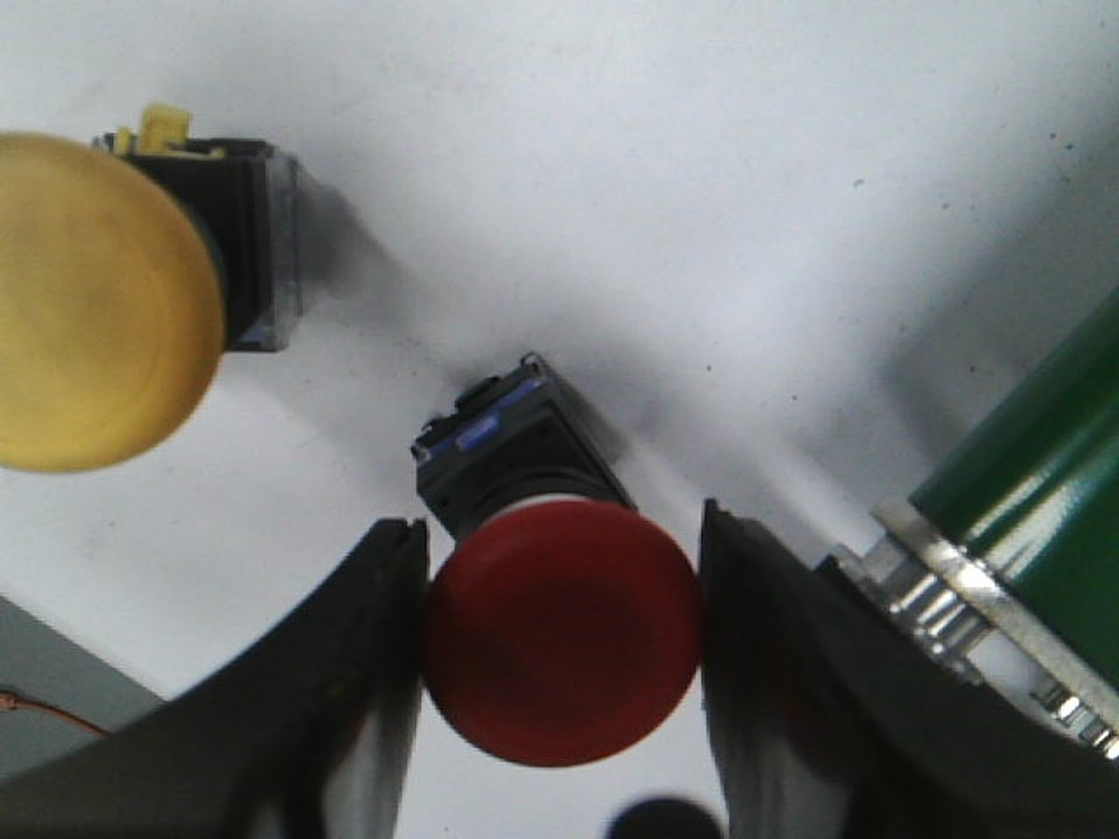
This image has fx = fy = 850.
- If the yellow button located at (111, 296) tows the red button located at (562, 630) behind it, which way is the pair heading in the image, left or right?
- Left.
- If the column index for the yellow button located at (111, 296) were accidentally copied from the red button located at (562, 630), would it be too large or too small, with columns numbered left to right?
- Too large.
